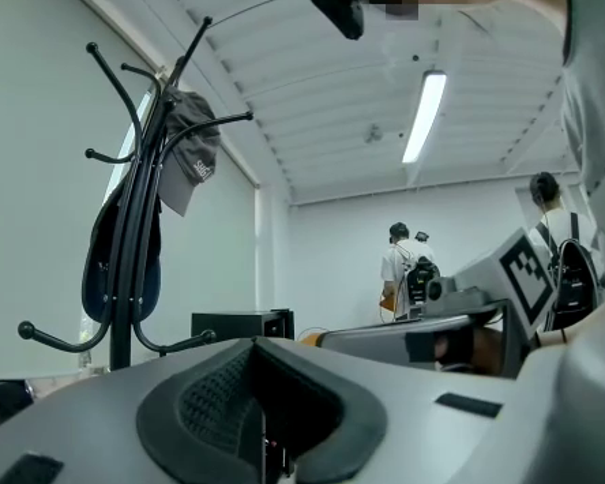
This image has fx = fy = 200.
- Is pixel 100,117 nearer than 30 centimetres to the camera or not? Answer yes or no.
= No.
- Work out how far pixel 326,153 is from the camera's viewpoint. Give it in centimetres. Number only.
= 264
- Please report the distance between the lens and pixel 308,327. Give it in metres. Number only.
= 2.90
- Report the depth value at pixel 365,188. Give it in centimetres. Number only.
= 326
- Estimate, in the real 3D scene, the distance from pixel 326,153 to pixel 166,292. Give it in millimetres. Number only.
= 2463
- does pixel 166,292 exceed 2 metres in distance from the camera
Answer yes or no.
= No.
